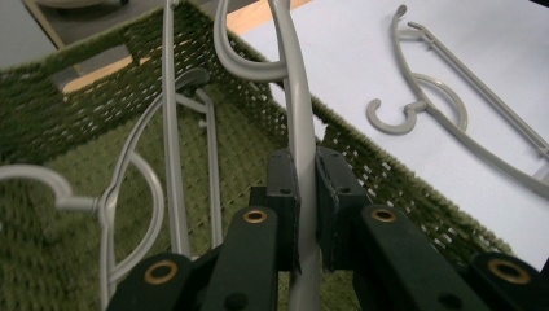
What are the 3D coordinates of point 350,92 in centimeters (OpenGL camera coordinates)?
(10.8, 9.0, -40.4)

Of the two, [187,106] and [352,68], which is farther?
[352,68]

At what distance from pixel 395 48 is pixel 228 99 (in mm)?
290

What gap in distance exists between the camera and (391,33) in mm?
480

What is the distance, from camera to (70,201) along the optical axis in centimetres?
22.5

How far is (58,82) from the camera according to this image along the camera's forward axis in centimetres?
29.8

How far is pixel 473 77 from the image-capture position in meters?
0.415

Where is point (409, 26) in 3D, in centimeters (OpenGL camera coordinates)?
(24.2, 23.1, -50.2)

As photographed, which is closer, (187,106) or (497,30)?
(187,106)

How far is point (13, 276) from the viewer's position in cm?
19.9

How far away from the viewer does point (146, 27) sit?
308mm

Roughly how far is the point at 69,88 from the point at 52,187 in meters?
0.152

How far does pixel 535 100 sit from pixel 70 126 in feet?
2.014

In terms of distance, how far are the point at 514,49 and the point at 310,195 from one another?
1.881 ft

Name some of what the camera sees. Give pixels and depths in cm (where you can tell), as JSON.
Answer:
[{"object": "green woven basket", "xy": [78, 110], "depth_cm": 31.3}, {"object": "grey plastic hanger", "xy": [293, 83]}]

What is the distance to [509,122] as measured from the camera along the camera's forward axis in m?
0.376

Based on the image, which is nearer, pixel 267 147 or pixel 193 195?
pixel 193 195

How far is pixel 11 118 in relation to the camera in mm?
277
